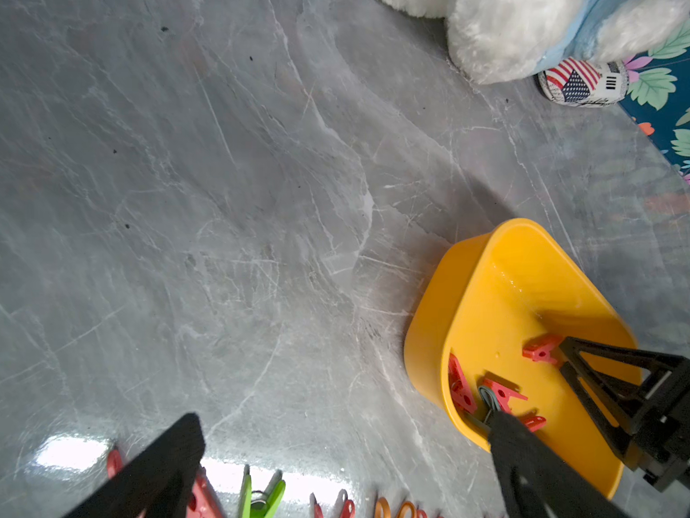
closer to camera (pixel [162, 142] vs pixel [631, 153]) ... pixel [162, 142]
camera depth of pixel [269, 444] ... 21.1 centimetres
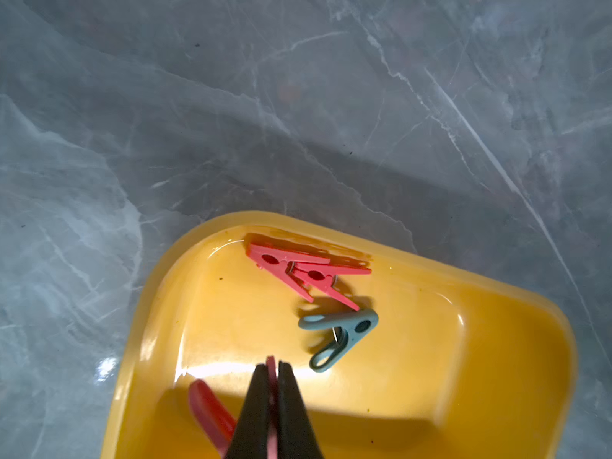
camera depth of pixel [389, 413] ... 21.0 centimetres
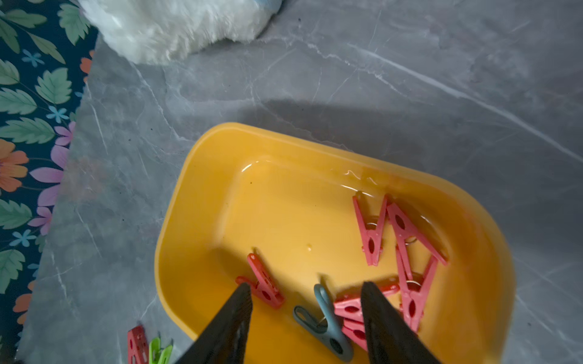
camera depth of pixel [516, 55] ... 16.7 centimetres
